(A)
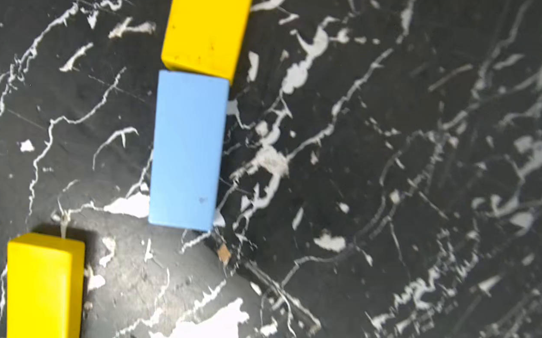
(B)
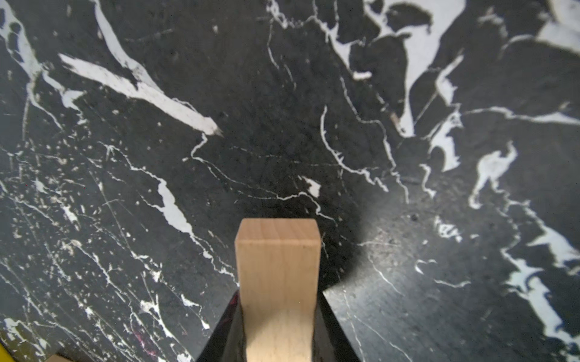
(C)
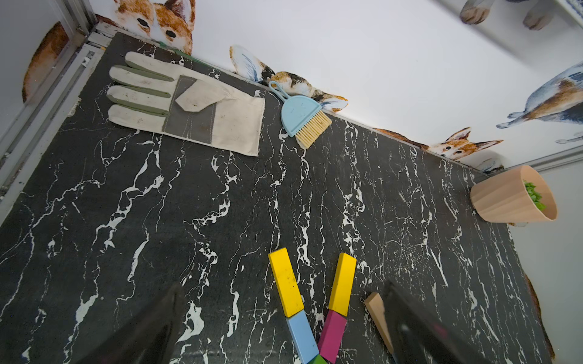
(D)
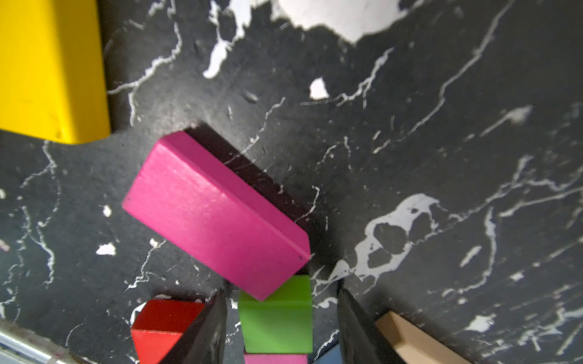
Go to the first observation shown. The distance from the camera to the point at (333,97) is 141 mm.
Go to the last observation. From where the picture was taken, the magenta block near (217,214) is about 66 mm away.
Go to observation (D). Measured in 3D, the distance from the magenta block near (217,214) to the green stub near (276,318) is 50 mm.
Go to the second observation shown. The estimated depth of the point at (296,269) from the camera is 71 mm.
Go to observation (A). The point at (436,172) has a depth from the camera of 151 mm.
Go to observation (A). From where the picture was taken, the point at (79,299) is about 125 mm away.
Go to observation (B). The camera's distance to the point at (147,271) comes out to 119 mm.
